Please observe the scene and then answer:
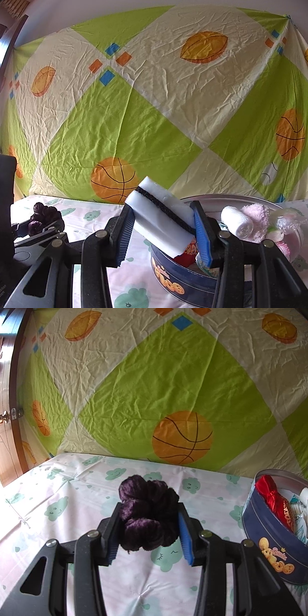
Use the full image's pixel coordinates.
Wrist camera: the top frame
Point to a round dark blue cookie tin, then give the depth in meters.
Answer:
(175, 285), 0.133 meters

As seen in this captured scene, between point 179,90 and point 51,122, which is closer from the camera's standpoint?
point 179,90

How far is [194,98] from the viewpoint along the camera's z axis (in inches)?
14.24

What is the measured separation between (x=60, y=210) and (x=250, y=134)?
626mm

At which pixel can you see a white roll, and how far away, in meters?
(237, 220), 0.180 meters

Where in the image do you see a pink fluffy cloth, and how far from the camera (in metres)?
(257, 215), 0.182 metres

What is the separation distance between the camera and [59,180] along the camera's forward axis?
457mm

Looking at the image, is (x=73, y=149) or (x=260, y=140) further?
(x=73, y=149)

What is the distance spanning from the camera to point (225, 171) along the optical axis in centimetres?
39.7

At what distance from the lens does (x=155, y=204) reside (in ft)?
0.370

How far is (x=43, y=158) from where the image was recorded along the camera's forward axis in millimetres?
454

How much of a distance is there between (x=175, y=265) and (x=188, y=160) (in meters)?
0.290

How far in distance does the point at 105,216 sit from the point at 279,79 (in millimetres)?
673

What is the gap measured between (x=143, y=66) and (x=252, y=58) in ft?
1.063

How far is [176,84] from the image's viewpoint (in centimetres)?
36.2

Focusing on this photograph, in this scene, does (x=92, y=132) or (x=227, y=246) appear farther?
(x=92, y=132)

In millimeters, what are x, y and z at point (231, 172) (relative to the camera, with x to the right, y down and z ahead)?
(221, 52, 394)

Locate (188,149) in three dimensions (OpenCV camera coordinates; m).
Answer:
(0.088, -0.011, 0.385)

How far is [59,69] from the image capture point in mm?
408

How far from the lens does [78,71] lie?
1.305 ft
